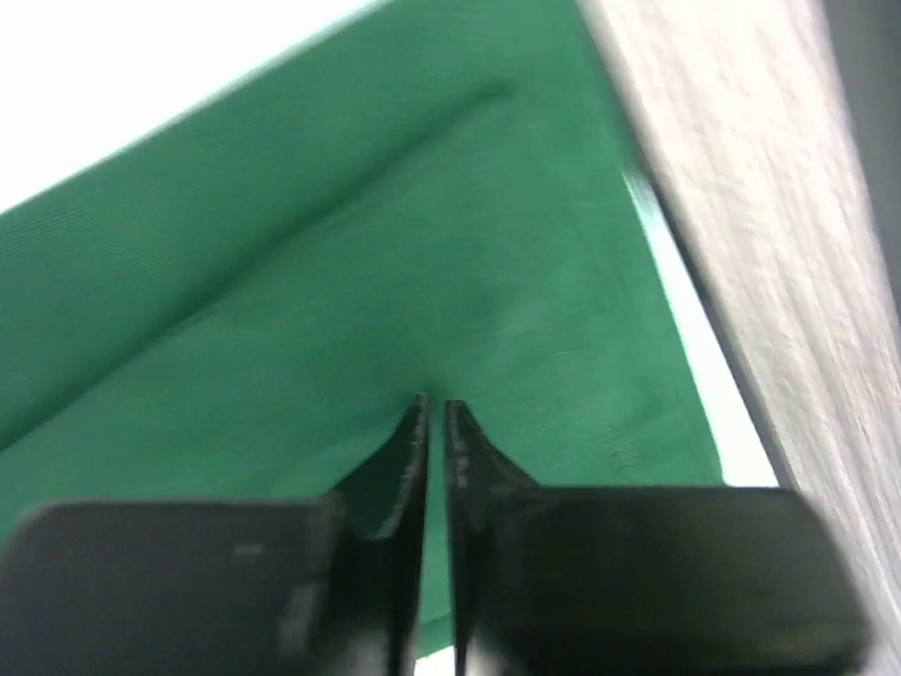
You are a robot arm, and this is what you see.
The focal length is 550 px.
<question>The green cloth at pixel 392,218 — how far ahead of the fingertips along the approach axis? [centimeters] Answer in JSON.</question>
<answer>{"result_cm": 2.7}</answer>
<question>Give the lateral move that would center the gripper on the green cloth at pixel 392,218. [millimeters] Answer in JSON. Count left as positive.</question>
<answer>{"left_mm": 11}</answer>
